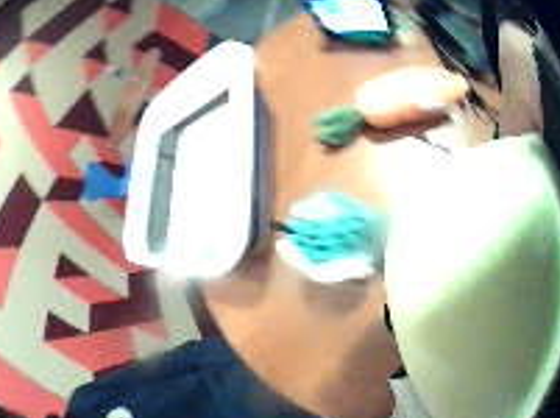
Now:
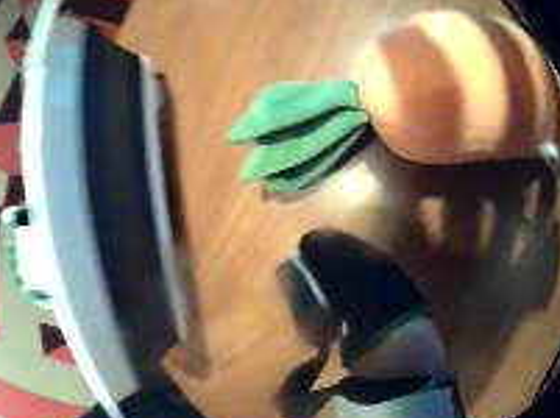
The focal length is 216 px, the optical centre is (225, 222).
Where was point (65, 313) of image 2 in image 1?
[246, 149]
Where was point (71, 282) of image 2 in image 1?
[250, 140]
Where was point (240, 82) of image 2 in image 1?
[317, 99]
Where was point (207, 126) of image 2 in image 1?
[298, 118]
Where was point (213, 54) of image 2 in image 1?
[303, 87]
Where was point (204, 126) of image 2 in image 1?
[297, 118]
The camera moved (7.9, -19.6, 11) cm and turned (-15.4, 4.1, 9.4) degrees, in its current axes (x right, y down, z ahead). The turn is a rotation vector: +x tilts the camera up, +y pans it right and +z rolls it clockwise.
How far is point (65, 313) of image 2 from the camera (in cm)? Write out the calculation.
Same point in image 1: (246, 149)
Lens distortion: too large to triangulate
Depth: about 9.8 cm
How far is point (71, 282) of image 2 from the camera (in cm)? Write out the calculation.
Same point in image 1: (250, 140)
Lens distortion: too large to triangulate
Depth: about 10.3 cm
